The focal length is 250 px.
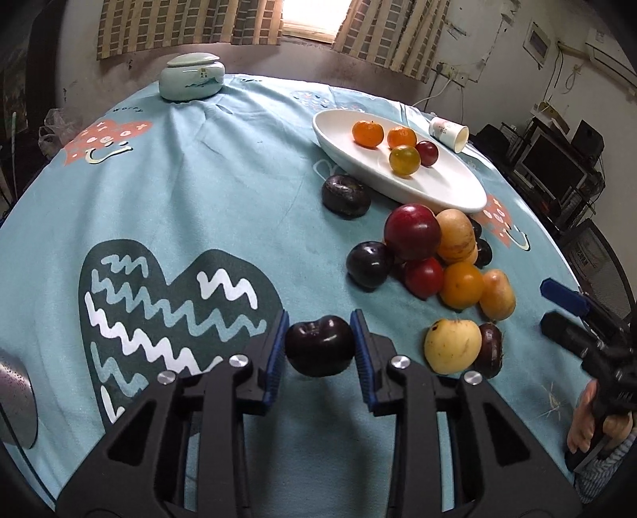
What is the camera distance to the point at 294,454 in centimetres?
8.8

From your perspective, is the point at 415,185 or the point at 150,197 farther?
the point at 415,185

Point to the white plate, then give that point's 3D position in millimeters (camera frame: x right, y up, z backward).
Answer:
(446,187), at (184, 92, -309)

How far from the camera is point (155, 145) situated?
0.737 feet

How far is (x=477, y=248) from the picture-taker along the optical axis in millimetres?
200

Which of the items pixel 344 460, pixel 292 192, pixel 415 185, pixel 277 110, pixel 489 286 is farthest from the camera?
pixel 277 110

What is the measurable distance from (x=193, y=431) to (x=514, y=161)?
1.840 m

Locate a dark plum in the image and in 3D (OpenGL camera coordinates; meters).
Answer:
(319, 346), at (0.001, -0.040, -0.099)

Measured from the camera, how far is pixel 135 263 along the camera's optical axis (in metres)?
0.131

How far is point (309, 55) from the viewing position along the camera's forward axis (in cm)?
81.7

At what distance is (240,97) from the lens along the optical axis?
1.234 feet

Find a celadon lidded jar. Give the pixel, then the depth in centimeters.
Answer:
(192,77), 31.1 centimeters

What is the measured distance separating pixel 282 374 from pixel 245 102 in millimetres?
418

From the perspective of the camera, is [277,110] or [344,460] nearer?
[344,460]

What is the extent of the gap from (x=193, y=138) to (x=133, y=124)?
139mm

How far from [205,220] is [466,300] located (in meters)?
0.209

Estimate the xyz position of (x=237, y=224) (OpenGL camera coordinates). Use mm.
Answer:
(-61, 21, -178)

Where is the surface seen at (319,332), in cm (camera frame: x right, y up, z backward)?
(0.1, -3.5, -10.2)

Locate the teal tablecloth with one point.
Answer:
(207, 191)

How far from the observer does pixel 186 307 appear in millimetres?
128

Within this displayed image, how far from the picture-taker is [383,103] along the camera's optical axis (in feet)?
1.818

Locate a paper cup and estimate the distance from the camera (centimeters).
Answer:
(449, 134), 44.9 centimeters
